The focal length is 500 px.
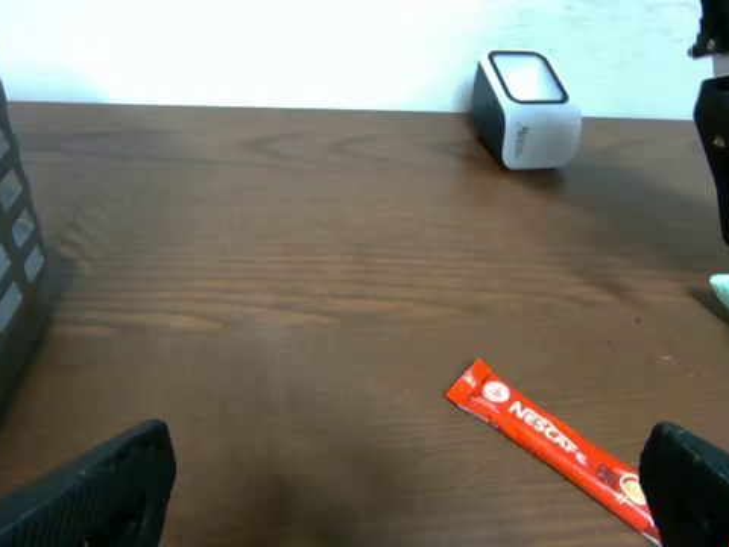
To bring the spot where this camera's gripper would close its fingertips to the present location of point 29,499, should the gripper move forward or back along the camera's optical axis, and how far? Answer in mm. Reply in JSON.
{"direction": "back", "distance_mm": 25}

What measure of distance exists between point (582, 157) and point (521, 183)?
0.361 ft

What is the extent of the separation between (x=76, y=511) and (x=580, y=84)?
2.228ft

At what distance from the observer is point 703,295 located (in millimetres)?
367

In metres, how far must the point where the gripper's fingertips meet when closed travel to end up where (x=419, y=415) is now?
0.19

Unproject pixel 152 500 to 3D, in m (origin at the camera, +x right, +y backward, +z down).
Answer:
(-0.040, -0.097, 0.043)

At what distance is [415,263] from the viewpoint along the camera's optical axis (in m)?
0.38

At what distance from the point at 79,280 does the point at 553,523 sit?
326mm

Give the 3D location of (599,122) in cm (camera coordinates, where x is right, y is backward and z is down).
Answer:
(30.8, -62.1, -19.8)

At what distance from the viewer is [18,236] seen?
260 mm

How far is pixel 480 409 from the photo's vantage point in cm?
27.2

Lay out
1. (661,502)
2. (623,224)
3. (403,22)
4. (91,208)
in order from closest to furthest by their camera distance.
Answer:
(661,502) → (91,208) → (623,224) → (403,22)

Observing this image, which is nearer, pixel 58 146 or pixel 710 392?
pixel 710 392

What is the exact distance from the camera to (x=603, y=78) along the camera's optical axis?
1.982ft

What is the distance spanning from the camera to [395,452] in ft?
0.85

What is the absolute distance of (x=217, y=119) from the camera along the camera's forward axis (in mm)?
551

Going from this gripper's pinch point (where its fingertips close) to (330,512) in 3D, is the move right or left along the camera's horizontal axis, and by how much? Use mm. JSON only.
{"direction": "left", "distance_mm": 23}

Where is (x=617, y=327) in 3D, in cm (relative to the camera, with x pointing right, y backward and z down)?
(17.9, -33.5, 3.8)

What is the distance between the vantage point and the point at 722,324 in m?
0.34

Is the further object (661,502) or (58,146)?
(58,146)

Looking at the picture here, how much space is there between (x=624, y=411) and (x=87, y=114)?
57.2 cm

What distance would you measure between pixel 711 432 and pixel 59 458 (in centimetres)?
35.2

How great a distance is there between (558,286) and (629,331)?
0.06m

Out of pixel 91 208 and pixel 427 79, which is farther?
pixel 427 79

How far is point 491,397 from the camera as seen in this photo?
27.5cm

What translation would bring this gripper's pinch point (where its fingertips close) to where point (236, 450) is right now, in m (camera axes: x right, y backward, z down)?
(-0.072, -0.161, 0.056)

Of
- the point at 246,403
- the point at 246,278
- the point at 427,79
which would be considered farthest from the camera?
the point at 427,79
